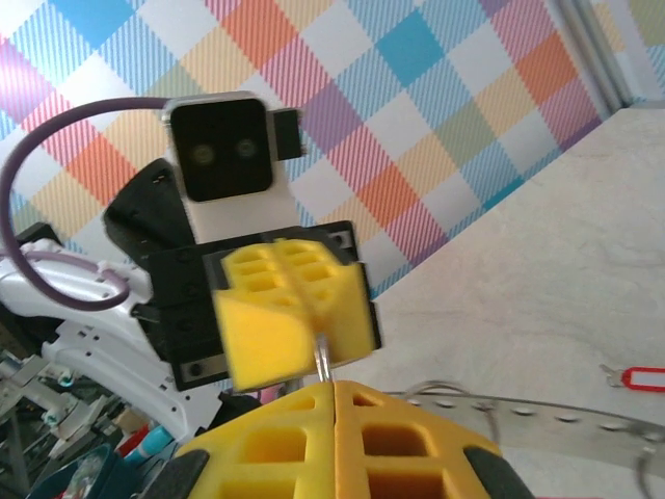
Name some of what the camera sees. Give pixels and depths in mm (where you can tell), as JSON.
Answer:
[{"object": "curved perforated metal band", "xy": [540, 416]}, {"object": "red tag", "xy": [638, 376], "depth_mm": 346}]

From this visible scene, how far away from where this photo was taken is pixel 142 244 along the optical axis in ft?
0.80

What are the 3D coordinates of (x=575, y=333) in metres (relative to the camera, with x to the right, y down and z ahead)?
(0.257, 0.085, 0.421)

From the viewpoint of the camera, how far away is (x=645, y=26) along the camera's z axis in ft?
1.96

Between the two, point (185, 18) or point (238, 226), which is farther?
point (185, 18)

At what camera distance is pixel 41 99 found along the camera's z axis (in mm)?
635

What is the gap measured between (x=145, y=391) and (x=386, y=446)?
1.482 feet

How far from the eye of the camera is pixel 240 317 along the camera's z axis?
0.405ft

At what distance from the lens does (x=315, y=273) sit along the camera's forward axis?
0.480 ft

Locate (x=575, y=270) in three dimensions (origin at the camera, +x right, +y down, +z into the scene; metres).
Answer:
(0.296, 0.024, 0.484)

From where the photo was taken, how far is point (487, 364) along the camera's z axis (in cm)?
46.6

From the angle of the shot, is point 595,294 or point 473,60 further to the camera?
point 473,60

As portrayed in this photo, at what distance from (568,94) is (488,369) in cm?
55.3

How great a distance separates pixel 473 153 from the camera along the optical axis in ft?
2.43

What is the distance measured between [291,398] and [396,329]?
570 millimetres

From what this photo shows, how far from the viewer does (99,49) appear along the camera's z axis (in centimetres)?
62.2

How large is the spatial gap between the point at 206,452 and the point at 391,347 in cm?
56.7

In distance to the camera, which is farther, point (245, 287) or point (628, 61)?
point (628, 61)
